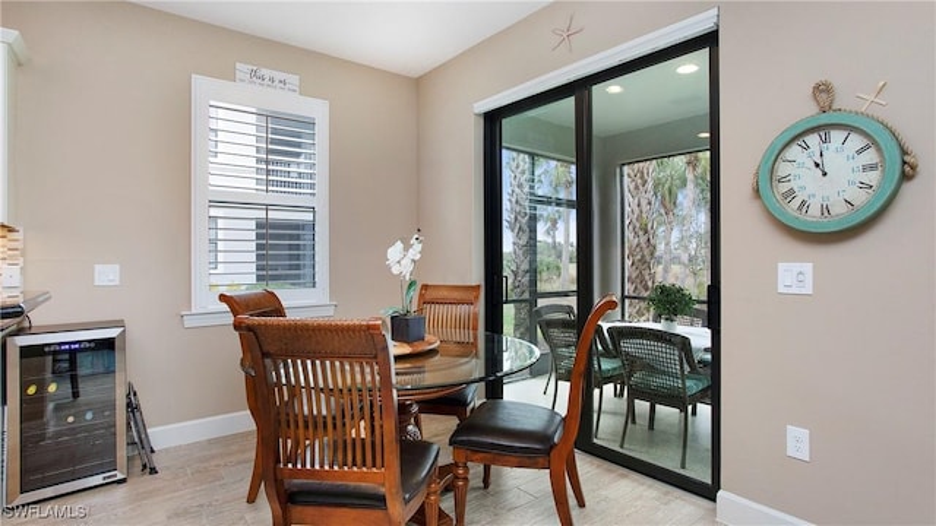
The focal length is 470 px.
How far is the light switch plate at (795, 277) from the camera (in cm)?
193.8
